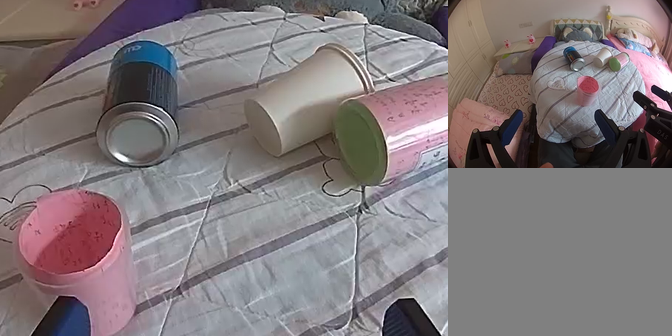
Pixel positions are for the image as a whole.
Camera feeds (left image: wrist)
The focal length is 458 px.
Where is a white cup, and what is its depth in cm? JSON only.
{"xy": [304, 109], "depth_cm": 34.7}
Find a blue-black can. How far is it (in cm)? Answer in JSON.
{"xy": [143, 100], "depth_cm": 33.7}
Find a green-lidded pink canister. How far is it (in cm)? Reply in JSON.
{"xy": [413, 124], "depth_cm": 30.8}
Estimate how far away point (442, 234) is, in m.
0.302
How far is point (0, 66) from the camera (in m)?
1.104
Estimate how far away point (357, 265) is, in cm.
29.0
